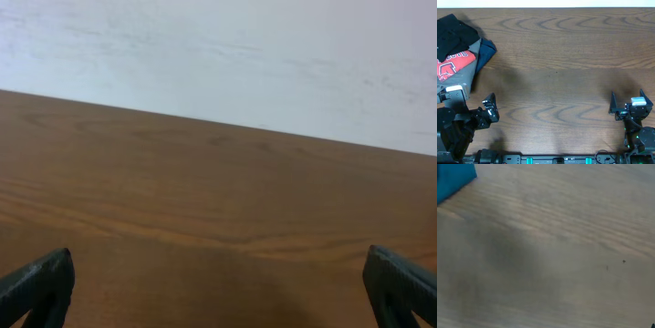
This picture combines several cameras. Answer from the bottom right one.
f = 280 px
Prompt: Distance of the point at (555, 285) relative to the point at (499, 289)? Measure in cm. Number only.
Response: 9.2

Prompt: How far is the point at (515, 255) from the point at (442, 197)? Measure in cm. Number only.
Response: 15.0

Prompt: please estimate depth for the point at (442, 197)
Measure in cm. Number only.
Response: 42.5

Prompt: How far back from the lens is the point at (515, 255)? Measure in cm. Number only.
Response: 45.4

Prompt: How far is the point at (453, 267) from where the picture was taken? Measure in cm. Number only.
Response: 41.5

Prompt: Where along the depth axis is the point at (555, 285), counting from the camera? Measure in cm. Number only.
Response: 45.3

